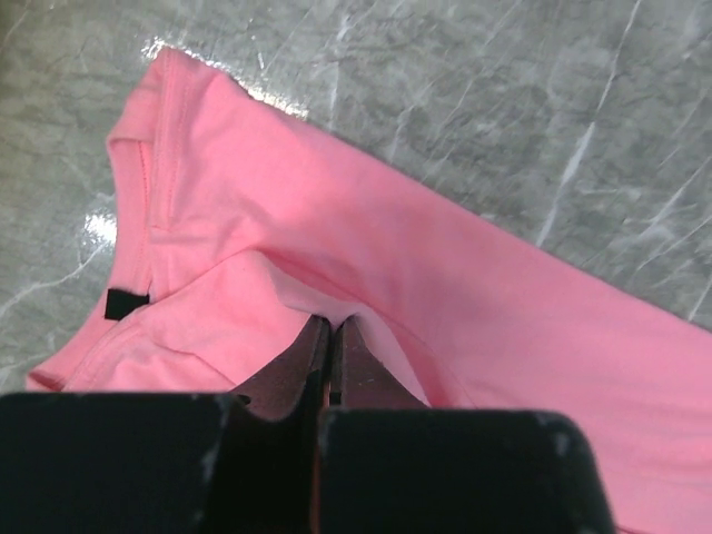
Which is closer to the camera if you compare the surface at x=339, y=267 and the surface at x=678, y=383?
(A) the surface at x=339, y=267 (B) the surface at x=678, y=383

(A)

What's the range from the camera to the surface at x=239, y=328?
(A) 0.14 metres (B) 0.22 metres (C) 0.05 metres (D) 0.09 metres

(B)

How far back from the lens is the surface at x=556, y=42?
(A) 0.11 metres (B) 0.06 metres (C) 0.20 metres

(C)

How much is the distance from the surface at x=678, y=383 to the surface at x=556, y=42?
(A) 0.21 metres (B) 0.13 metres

(A)

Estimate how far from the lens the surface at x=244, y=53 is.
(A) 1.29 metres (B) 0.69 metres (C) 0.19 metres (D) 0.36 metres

(C)

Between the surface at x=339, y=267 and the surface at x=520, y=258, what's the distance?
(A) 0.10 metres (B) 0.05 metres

(A)

